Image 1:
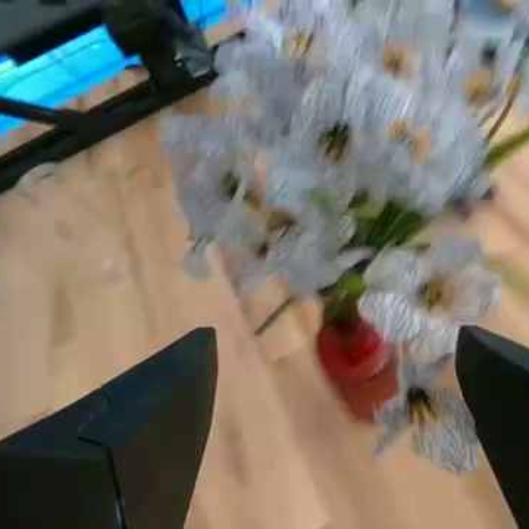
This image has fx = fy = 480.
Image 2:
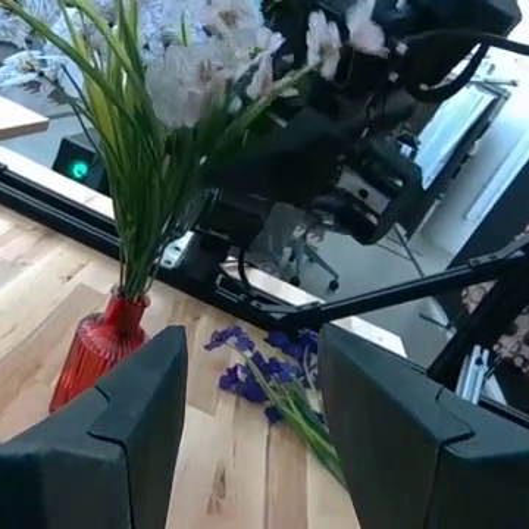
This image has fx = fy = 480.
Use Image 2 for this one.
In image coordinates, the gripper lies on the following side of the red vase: right.
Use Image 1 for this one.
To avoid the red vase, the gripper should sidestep left.
